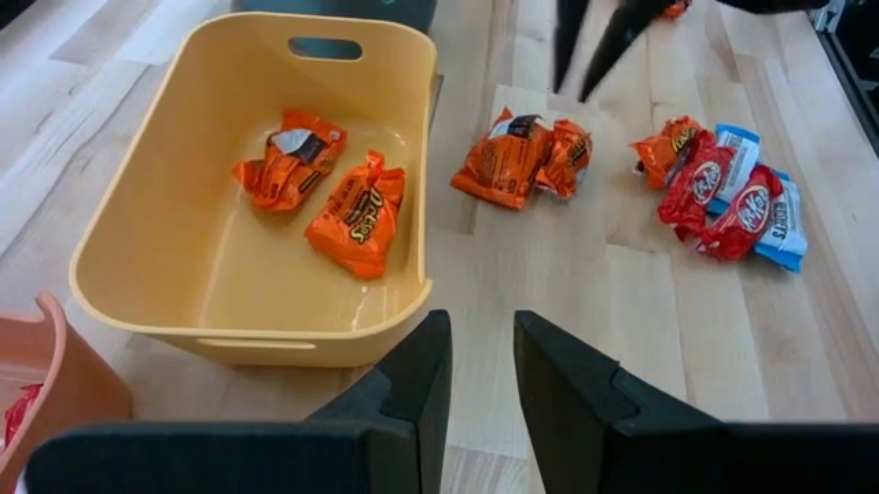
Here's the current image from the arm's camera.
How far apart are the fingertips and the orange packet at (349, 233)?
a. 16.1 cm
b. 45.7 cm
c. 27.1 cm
a. 16.1 cm
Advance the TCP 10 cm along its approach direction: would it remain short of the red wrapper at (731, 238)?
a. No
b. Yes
b. Yes
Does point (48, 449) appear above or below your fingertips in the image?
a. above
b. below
b. below
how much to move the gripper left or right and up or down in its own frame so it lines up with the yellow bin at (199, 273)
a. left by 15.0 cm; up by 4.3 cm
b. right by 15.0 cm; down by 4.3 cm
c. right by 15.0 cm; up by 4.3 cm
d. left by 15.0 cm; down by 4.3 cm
d. left by 15.0 cm; down by 4.3 cm
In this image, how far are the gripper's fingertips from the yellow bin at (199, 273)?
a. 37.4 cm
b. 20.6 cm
b. 20.6 cm
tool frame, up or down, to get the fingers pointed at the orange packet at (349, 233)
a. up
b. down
b. down
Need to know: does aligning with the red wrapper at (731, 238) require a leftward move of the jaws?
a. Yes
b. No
b. No
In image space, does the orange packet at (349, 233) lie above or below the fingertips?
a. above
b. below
a. above
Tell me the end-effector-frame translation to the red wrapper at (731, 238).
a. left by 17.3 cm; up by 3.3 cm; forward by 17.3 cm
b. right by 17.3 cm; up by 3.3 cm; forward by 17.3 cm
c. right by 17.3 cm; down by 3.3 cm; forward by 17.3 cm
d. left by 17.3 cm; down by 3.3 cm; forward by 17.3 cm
c. right by 17.3 cm; down by 3.3 cm; forward by 17.3 cm
